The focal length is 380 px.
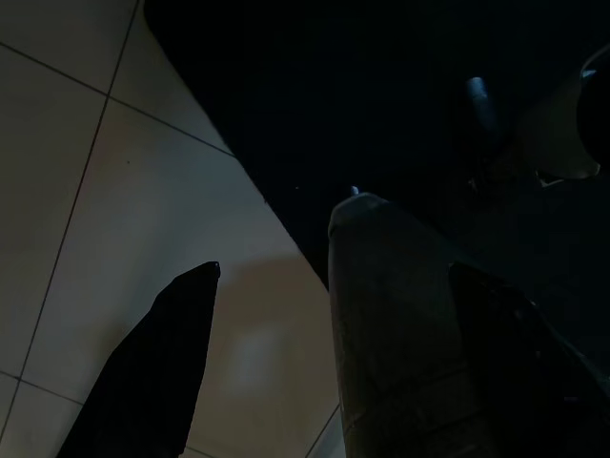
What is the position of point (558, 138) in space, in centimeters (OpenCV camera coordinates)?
(18.6, -6.7, 27.8)

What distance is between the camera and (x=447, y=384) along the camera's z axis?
0.095m

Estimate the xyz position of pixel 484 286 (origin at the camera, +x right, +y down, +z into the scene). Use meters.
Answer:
(0.042, 0.013, 0.090)

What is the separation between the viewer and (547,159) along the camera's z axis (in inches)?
11.76

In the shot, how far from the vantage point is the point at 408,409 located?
9.6 centimetres

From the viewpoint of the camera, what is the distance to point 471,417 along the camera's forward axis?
0.088m

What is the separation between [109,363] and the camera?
7.2 cm

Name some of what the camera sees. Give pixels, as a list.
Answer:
- dark mat (381, 85)

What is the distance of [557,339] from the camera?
0.073m

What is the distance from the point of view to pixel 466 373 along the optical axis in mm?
94

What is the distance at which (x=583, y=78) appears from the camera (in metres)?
0.253
